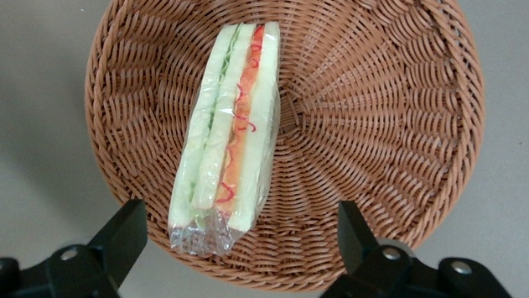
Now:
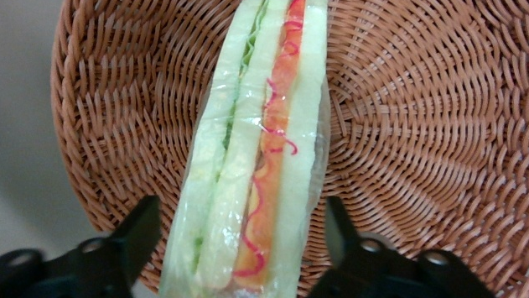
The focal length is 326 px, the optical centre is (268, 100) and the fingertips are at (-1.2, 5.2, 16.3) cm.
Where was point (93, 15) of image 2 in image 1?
[116, 41]
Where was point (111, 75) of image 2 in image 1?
[126, 83]
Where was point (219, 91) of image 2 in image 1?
[205, 92]
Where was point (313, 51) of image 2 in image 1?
[268, 65]
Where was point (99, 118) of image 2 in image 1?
[118, 115]
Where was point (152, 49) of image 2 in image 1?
[156, 64]
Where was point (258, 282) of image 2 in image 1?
[229, 206]
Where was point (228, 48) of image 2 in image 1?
[211, 63]
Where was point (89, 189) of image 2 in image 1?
[111, 166]
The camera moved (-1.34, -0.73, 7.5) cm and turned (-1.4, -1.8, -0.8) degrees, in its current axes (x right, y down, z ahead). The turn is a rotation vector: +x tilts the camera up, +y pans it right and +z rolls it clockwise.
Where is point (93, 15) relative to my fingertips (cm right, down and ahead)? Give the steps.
Same point in image 1: (116, 41)
Lens distortion: small
Corrected for the turn = (116, 41) rotated by (1.4, 1.8, 0.8) degrees = (128, 32)
Shift in x = 128 - 93 = 35 px
Pixels from centre = 128 - 268 = -140 px
Depth = (focal length × move right - pixels from centre × move ahead) / shift = (326 × (-1.34) - (-140) × 7.5) / 35 = (-436.84 - (-1050)) / 35 = 613.16 / 35 = 17.5 cm
Right of the camera = (x - centre x) × depth / focal length = (93 - 268) × 17.5 / 326 = -9.4 cm
Down from the camera = (y - centre y) × depth / focal length = (15 - 100) × 17.5 / 326 = -4.6 cm
Offset = (right, down, depth) - fingertips = (-9.4, -4.6, 17.5) - (-1.2, 5.2, 16.3) = (-8.2, -9.8, 1.2) cm
Would closing now pinch that exact spot? no
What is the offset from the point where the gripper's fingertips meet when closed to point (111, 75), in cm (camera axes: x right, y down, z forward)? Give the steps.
Same point in image 1: (126, 83)
Lens distortion: small
Corrected for the turn = (126, 83) rotated by (1.4, 1.8, 0.8) degrees = (138, 73)
Shift in x = 138 - 111 = 27 px
Pixels from centre = 138 - 268 = -130 px
Depth = (focal length × move right - pixels from centre × move ahead) / shift = (326 × (-1.34) - (-130) × 7.5) / 27 = (-436.84 - (-975)) / 27 = 538.16 / 27 = 19.9 cm
Right of the camera = (x - centre x) × depth / focal length = (111 - 268) × 19.9 / 326 = -9.6 cm
Down from the camera = (y - centre y) × depth / focal length = (75 - 100) × 19.9 / 326 = -1.5 cm
Offset = (right, down, depth) - fingertips = (-9.6, -1.5, 19.9) - (-1.2, 5.2, 16.3) = (-8.4, -6.7, 3.6) cm
Would closing now pinch that exact spot? no
